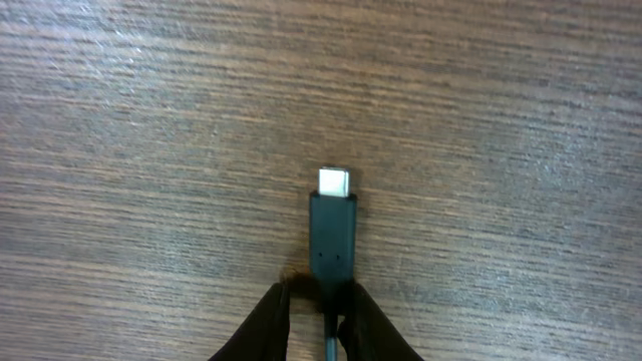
the depth at point (493, 129)?
(1) 15.8 cm
(2) 8.1 cm
(3) 4.1 cm
(4) 2.1 cm
-> (2) 8.1 cm
the depth at point (454, 140)?
(1) 8.2 cm
(2) 13.1 cm
-> (1) 8.2 cm
the depth at point (522, 76)?
(1) 4.8 cm
(2) 7.7 cm
(3) 3.0 cm
-> (2) 7.7 cm
the depth at point (30, 153)?
(1) 4.5 cm
(2) 8.7 cm
-> (2) 8.7 cm
the depth at point (73, 172)?
(1) 3.5 cm
(2) 5.6 cm
(3) 2.2 cm
(4) 8.9 cm
-> (4) 8.9 cm
